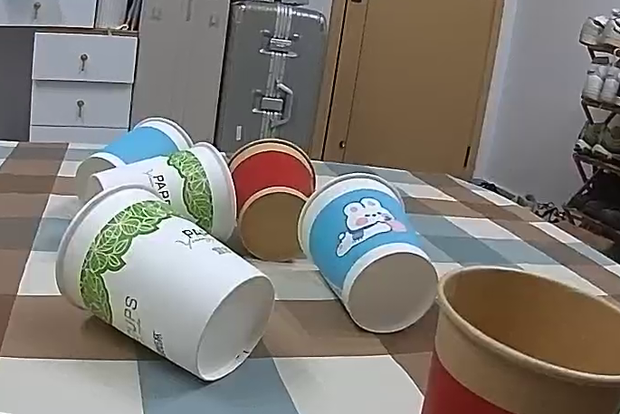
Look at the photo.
1. For a time-of-flight sensor at the lens, would the green-patterned white cup at pixel (135, 264) or the red cup at pixel (271, 170) return its echo later? Answer the green-patterned white cup at pixel (135, 264) or the red cup at pixel (271, 170).
the red cup
2. Passing an item from the spot of the green-patterned white cup at pixel (135, 264) to the spot of the red cup at pixel (271, 170), which image direction does it move: left or right?
right
3. To have a horizontal scan of the image reach the green-patterned white cup at pixel (135, 264) before the blue cup at pixel (357, 232), should it begin at the right or left edge?
left
4. Is the claim 'the green-patterned white cup at pixel (135, 264) is nearer the camera than the red cup at pixel (271, 170)' false?
no
